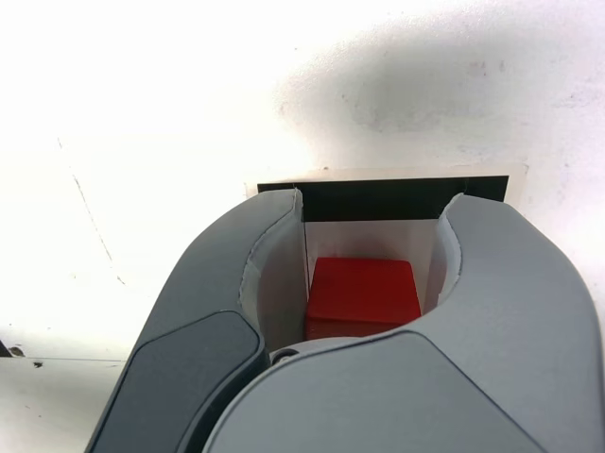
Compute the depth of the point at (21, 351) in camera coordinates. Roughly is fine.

22 cm.

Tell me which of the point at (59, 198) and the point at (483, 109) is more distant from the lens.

The point at (59, 198).

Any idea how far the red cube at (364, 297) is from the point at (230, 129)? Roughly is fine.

8 cm.

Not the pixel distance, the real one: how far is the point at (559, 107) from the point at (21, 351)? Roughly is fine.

30 cm.

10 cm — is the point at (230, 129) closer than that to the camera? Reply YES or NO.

NO.

